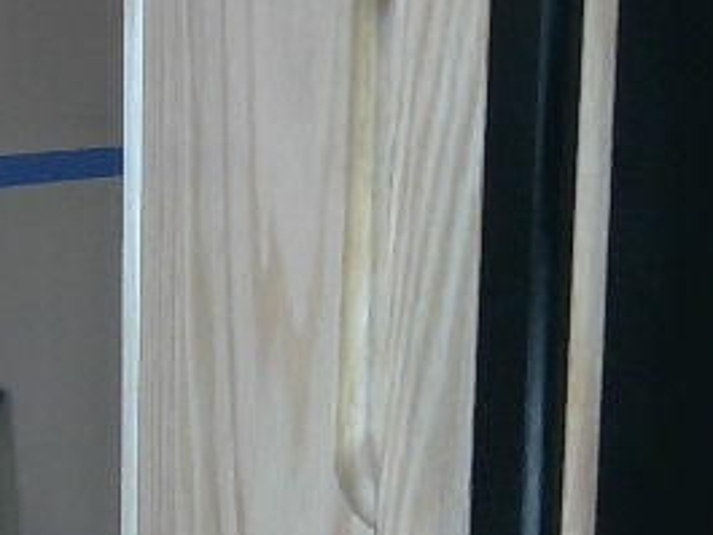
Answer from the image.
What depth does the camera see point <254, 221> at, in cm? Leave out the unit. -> 31.8
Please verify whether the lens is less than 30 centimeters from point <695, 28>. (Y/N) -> Y
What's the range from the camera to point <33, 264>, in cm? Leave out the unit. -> 39.2
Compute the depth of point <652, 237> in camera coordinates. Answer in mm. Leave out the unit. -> 186
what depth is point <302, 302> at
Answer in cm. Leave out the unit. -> 29.8
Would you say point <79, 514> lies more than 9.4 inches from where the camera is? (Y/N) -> Y
